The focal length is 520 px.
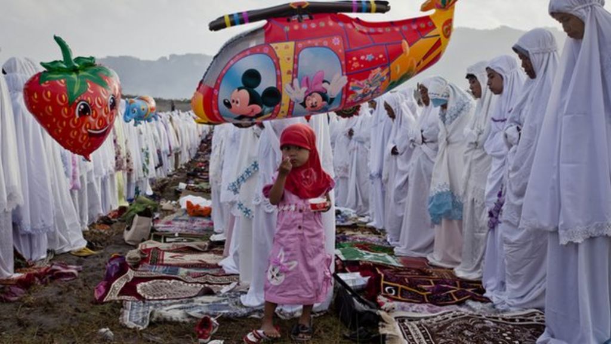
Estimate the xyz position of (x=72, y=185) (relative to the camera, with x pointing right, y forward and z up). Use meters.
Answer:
(-3.06, 6.81, -0.18)

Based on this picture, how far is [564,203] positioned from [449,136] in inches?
117

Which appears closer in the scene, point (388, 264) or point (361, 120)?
point (388, 264)

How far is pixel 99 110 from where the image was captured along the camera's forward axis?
12.6 feet

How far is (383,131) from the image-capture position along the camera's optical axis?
8.16 metres

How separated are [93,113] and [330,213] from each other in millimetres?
1901

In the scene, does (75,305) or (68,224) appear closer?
(75,305)

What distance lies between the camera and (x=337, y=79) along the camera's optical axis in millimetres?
2814

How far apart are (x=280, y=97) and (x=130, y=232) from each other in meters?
4.70

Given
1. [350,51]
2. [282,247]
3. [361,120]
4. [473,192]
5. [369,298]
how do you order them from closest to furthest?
[350,51] → [282,247] → [369,298] → [473,192] → [361,120]

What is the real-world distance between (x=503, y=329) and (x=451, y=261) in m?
2.21

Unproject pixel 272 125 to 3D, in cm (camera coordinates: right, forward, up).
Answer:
(-26, 412, 37)

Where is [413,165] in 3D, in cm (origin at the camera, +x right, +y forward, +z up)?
(137, 659, 9)

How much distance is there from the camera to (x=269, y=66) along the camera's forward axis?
9.12ft

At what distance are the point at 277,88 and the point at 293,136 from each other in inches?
21.9

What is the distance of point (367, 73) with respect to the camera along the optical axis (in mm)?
2844

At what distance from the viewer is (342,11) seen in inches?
111

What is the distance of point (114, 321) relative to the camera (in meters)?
3.90

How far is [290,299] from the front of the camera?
11.2ft

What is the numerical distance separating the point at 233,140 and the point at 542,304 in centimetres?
337

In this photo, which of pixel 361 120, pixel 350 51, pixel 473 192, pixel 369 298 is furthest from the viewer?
pixel 361 120

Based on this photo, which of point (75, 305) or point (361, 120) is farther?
point (361, 120)

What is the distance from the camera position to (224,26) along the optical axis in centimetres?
270
